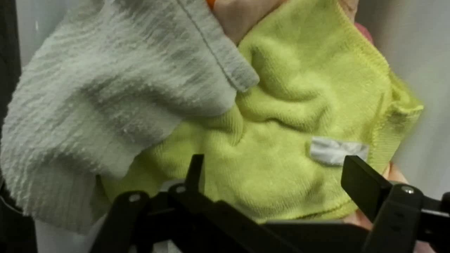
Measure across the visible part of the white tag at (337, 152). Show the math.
True span ≈ 3.8 cm
Edges: (309, 148), (366, 157)
Span in the image = √((366 − 309)² + (157 − 148)²) = 58 px
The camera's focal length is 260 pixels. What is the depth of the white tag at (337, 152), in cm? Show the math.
Distance from the camera = focal length × true span / span in the image = 260 × 3.8 / 58 = 17.0 cm
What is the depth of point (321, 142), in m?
0.176
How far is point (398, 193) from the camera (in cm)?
11.2
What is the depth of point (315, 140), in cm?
17.6
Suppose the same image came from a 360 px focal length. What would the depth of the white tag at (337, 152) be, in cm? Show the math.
Distance from the camera = focal length × true span / span in the image = 360 × 3.8 / 58 = 23.6 cm
